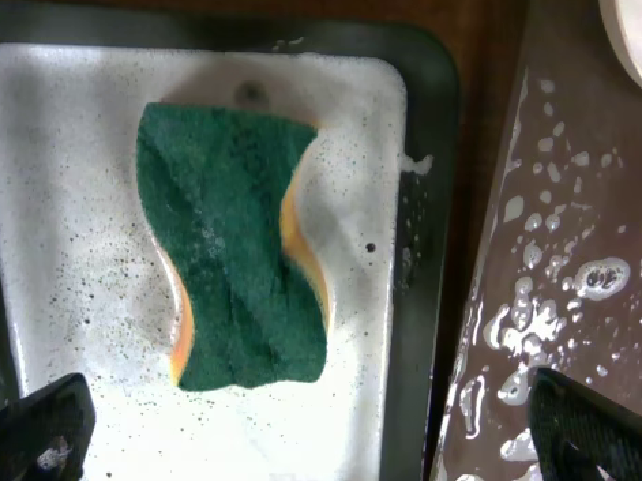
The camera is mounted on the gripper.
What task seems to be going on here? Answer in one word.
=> Cleaning
How far would I have to move to get from the green-and-yellow sponge @ (239, 245) to the point at (578, 37) in a straight line?
=> 18.8cm
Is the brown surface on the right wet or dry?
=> It is wet, with drops and small puddles on it.
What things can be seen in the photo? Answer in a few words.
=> Sponge, dark-rimmed white tray, brown surface, pale rounded object, gripper fingers
The green-and-yellow sponge @ (239, 245) — depth?
=> 17.3cm
